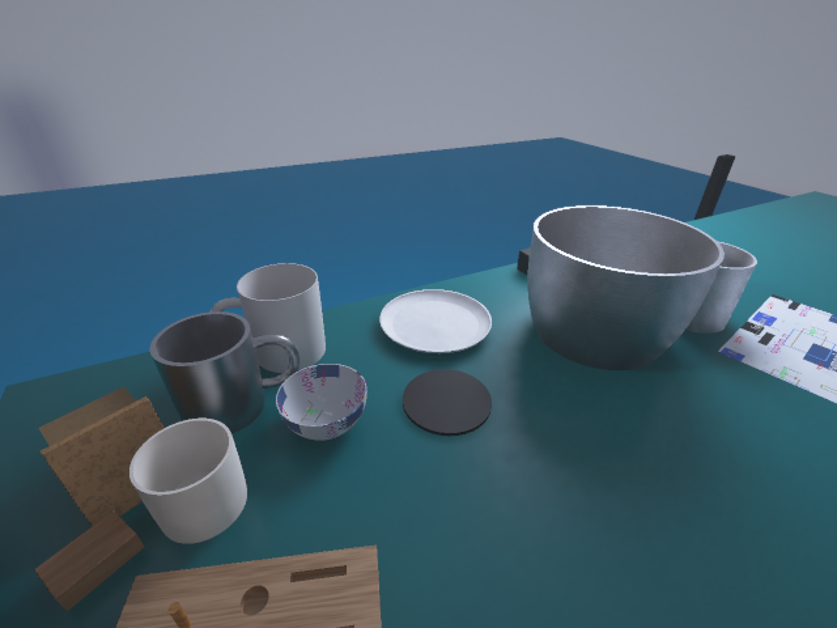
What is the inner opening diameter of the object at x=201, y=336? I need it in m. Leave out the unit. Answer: 0.07
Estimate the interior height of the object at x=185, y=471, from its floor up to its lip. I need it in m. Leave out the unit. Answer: 0.06
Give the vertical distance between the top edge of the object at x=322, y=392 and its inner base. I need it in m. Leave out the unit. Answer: 0.03
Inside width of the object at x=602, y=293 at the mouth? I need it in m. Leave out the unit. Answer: 0.18
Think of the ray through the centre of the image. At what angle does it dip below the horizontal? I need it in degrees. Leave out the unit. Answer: 33
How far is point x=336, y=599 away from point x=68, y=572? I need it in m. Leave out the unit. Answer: 0.17
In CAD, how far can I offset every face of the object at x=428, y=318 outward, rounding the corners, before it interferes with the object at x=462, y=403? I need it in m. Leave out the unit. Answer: 0.02
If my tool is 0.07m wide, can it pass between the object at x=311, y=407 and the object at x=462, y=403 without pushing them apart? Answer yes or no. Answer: no
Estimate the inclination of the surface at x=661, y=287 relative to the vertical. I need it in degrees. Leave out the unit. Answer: 0
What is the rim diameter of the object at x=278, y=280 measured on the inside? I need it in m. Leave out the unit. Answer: 0.08
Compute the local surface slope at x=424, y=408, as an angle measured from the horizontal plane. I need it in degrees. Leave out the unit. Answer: 0
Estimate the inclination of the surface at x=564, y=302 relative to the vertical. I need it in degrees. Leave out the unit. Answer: 4
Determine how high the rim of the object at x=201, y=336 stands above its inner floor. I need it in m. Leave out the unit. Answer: 0.08
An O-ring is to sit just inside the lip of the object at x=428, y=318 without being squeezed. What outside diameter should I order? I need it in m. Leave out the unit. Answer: 0.14
